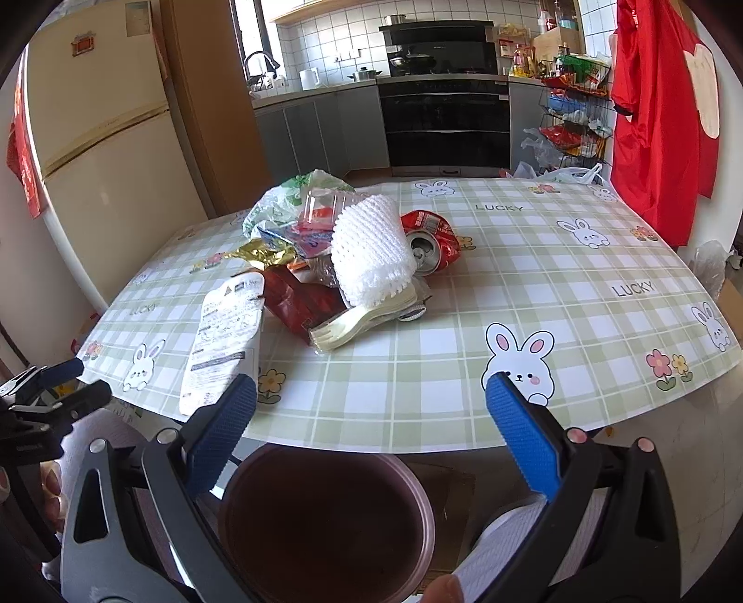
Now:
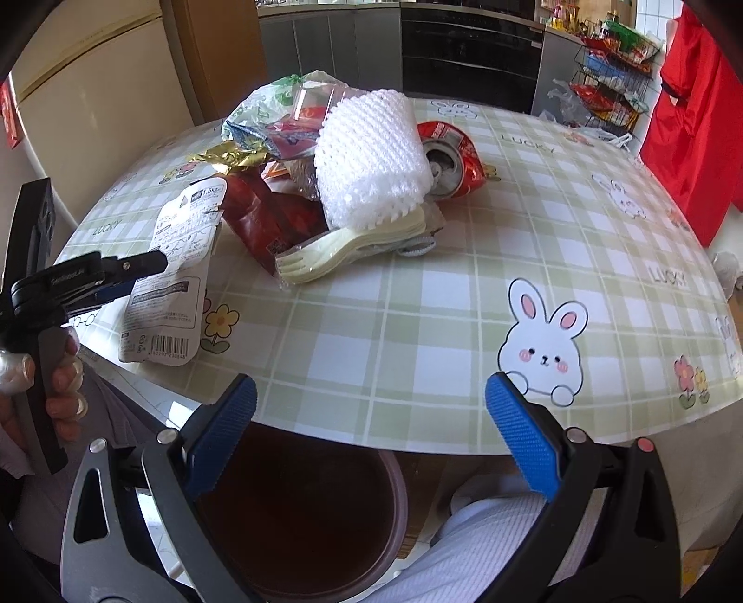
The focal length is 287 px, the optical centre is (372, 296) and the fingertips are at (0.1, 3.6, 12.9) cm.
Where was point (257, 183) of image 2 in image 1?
[288, 276]
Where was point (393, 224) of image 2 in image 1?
[392, 299]
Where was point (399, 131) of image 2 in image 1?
[389, 231]
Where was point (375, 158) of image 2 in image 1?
[375, 255]
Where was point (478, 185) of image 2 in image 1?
[455, 258]
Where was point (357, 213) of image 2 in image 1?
[367, 294]
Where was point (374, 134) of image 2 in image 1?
[372, 236]
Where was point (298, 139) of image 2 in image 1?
[317, 242]
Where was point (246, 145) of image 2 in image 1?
[274, 245]
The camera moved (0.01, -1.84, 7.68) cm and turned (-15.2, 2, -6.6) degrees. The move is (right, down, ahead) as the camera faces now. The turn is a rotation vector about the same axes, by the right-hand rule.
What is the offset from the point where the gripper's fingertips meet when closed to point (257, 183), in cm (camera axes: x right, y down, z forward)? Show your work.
In image 1: (288, 276)
Lens distortion: too large to triangulate
Estimated depth ~ 21.9 cm
Right of the camera ~ -9.9 cm
Down from the camera ~ -9.8 cm
From the fingertips = (right, down, depth) - fingertips = (-9.9, -9.8, 21.9) - (0.1, 3.6, 12.9) = (-10.0, -13.4, 9.0) cm
Between the fingers? no
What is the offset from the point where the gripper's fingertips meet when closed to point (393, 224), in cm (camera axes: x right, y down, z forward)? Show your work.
In image 1: (392, 299)
Lens distortion: small
Without the rotation = (392, 299) rotated by (15.2, -2, 6.6) degrees = (386, 223)
Disparity in x = 386 - 393 = -7 px, too small to triangulate
Estimated depth ~ 19.5 cm
Right of the camera ~ 1.5 cm
Down from the camera ~ -5.1 cm
From the fingertips = (right, down, depth) - fingertips = (1.5, -5.1, 19.5) - (0.1, 3.6, 12.9) = (1.4, -8.7, 6.6) cm
Between the fingers? no
